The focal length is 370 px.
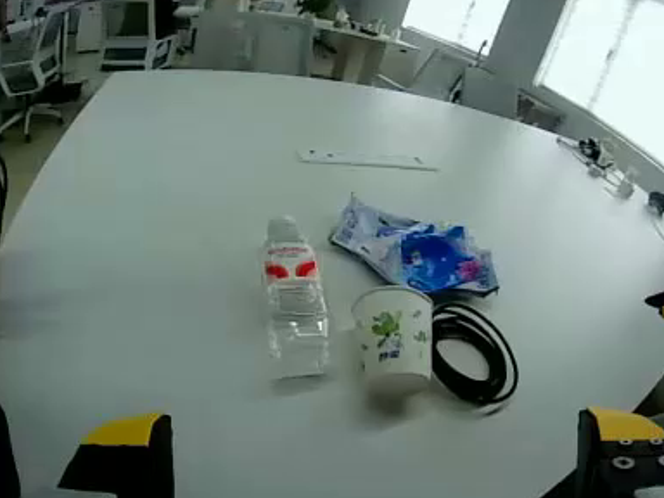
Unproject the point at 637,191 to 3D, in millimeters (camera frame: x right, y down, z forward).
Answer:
(1476, -301, 1307)

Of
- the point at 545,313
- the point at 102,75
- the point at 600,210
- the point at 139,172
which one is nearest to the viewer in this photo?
the point at 545,313

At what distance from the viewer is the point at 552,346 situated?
0.38 m

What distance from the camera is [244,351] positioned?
30.1 centimetres

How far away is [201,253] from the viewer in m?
0.38

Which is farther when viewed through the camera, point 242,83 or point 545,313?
point 242,83

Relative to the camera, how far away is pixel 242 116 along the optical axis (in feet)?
2.31

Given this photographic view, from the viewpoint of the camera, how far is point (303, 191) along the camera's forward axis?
526 millimetres

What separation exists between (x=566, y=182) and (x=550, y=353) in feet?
2.62

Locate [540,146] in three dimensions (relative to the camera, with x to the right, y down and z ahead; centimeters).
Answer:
(80.3, -41.2, 122.0)

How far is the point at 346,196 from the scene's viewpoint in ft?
1.78

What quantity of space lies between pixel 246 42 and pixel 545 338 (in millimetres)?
1246

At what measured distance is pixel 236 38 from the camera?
1.09m

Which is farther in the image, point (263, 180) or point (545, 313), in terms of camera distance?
point (263, 180)

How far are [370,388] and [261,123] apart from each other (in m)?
0.58

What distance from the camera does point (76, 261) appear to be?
1.070ft

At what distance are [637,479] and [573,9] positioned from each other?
10.977 ft

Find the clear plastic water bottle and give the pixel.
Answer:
(296,296)
